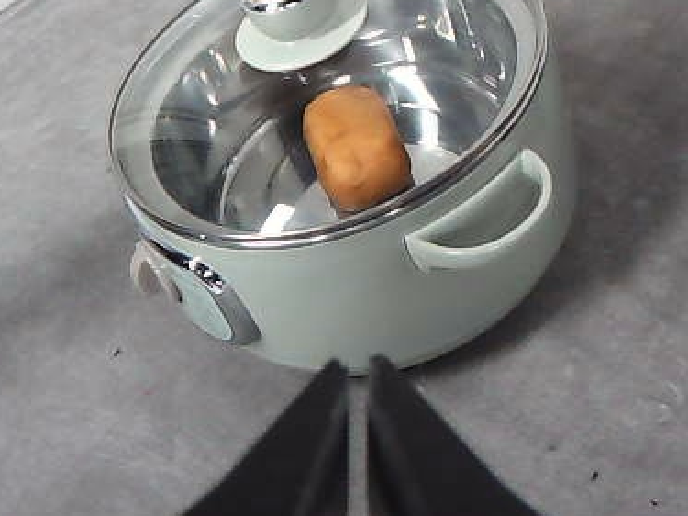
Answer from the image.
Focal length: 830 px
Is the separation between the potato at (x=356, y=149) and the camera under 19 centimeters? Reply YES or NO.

NO

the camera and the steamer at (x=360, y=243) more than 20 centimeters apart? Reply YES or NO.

YES

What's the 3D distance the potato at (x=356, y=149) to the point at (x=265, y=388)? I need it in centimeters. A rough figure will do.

15 centimeters

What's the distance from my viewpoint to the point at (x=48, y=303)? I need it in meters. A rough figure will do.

0.58 meters

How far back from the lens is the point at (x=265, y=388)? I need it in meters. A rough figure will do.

0.49 meters

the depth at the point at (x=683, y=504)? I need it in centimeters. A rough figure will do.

38 centimeters

